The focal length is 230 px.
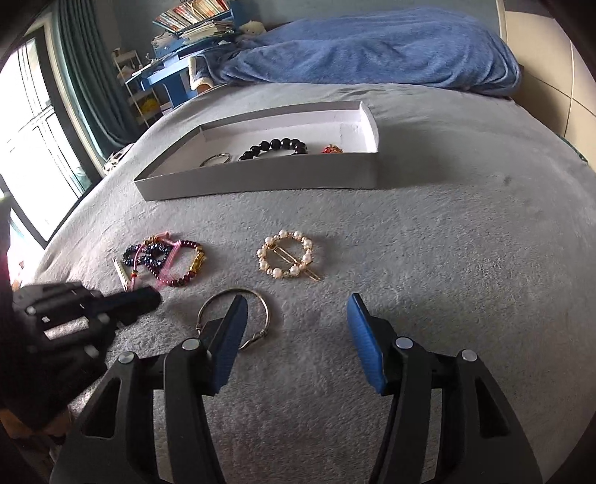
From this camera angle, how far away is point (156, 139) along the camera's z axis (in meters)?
0.49

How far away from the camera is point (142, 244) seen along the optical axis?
20.7 cm

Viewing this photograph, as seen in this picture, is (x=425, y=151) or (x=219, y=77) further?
(x=219, y=77)

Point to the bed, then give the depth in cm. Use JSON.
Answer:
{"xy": [466, 261], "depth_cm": 12.8}

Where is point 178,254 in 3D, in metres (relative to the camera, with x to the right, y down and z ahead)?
(-0.103, 0.009, 0.185)

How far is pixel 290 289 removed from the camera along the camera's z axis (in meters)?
0.14

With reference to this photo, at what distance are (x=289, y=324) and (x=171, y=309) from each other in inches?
3.51

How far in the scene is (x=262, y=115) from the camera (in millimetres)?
330

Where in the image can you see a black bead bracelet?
(276, 147)

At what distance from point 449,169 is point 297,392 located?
0.25 metres

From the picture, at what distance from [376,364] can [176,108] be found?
86.3 cm

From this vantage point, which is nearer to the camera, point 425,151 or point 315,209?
point 315,209

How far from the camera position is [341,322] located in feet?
0.40

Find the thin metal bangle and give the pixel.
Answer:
(268, 309)

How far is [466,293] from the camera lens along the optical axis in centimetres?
11.4

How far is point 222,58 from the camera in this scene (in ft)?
2.46

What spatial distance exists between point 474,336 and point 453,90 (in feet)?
2.64

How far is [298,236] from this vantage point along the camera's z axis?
0.16m

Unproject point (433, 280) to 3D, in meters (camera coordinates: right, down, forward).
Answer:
(0.088, 0.024, 0.126)

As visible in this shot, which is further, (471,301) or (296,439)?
(471,301)
